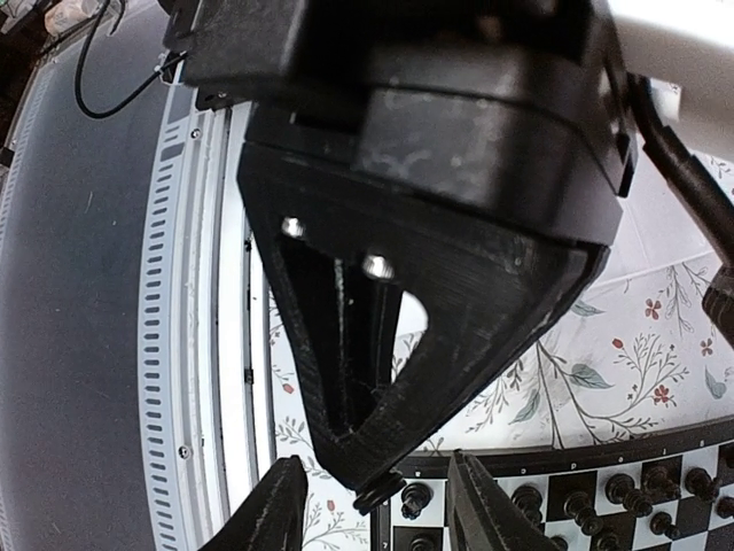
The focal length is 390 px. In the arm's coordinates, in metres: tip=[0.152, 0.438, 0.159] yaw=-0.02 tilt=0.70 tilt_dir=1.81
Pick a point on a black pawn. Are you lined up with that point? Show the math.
Black pawn: at (661, 525)
Spot straight below the gripper: (374, 473)
Gap right in the picture: about 0.156 m
Gap up in the picture: about -0.090 m
Picture right, in the arm's axes = (cos(yaw), sin(yaw)) = (cos(-0.02), sin(-0.02)) = (1.000, -0.020)
Picture up, in the arm's axes = (-sin(yaw), cos(yaw)) = (0.020, 1.000)
Move = gap right * picture right + gap up * picture up = 0.156 * (1.000, -0.020) + (-0.090) * (0.020, 1.000) = (0.154, -0.093) m
New position = tip + move = (0.152, 0.438) + (0.154, -0.093) = (0.306, 0.345) m
Distance to move = sqrt(0.154^2 + (-0.093)^2) = 0.180 m
Lined up (within 0.02 m)? 0.180 >= 0.02, so no
